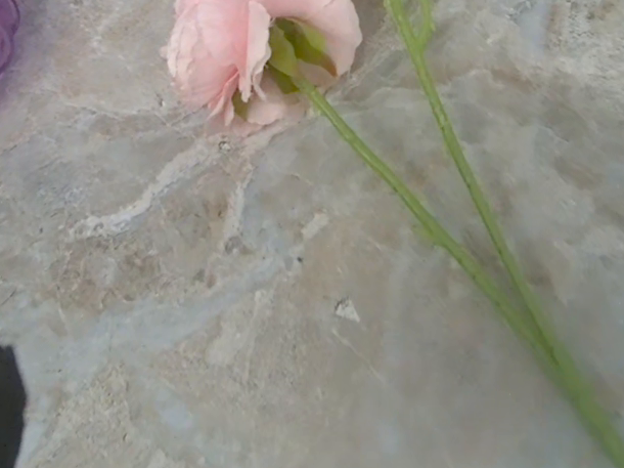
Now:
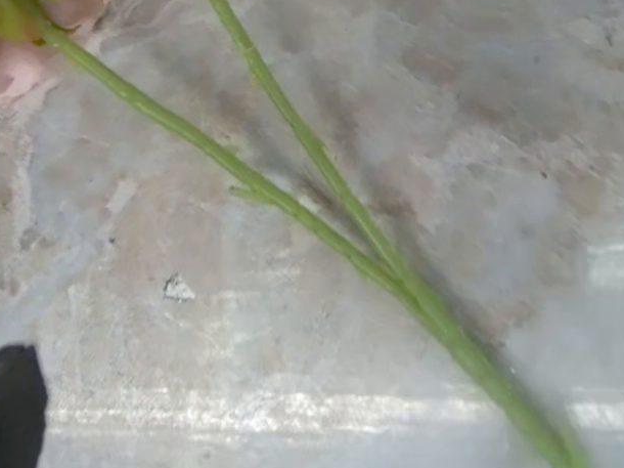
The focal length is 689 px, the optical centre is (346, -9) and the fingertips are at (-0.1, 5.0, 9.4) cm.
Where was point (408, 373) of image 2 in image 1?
[533, 424]
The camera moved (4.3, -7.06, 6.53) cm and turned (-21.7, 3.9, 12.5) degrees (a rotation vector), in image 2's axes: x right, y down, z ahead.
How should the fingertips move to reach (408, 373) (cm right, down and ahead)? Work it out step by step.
Match in image 1: (533, 424)
Lens distortion: small
With the camera's turn undone = (533, 424) rotated by (21.7, -3.9, -12.5) degrees = (513, 79)
Parallax in y = 79 - 373 = -294 px
Pixels from centre = 79 - (-9) = 88 px
Depth = (focal length * move down - pixels from centre * move ahead) / parallax = (689 * (-7.06) - 88 * 6.53) / (-294) = (-4864.34 - 574.64) / (-294) = -5438.98 / (-294) = 18.5 cm
Right of the camera: about 1.7 cm
Down from the camera: about 9.6 cm
Offset = (right, down, depth) - fingertips = (1.7, 9.6, 18.5) - (-0.1, 5.0, 9.4) = (1.8, 4.6, 9.1) cm
Between the fingers? no
